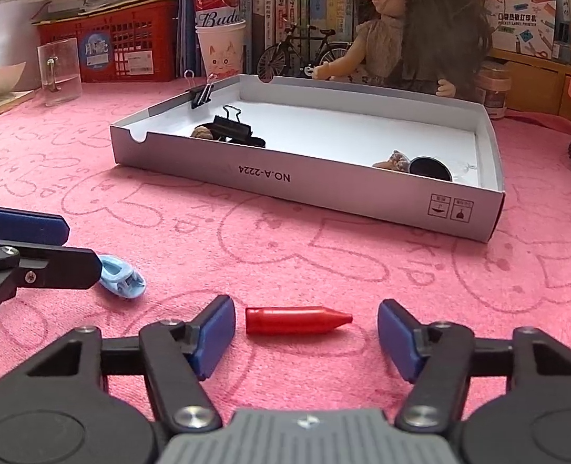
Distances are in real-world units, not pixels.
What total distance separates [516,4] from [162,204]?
0.53 metres

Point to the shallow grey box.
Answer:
[314, 185]

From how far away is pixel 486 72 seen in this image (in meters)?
0.43

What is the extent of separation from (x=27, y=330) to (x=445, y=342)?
0.612ft

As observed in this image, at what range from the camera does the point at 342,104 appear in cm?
44.0

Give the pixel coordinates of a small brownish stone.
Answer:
[201, 133]

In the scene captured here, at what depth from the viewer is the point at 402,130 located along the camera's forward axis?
1.267 ft

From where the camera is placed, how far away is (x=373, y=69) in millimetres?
470

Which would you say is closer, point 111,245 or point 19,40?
point 111,245

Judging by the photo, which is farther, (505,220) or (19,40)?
(19,40)

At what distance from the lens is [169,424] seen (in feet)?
0.19

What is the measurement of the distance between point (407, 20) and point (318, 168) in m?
0.29

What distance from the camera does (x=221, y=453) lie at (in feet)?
0.16

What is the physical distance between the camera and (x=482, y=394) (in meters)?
0.13

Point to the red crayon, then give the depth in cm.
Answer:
(296, 320), 16.6 cm

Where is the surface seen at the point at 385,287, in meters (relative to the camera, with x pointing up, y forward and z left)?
(-0.029, 0.195, -0.051)

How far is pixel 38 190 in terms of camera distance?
28.7cm

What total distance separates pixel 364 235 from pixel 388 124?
216 mm

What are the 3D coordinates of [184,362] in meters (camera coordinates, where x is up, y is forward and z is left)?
(-0.028, 0.078, 0.022)

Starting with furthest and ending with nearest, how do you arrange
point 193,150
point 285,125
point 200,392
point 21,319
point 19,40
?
point 19,40
point 285,125
point 193,150
point 21,319
point 200,392
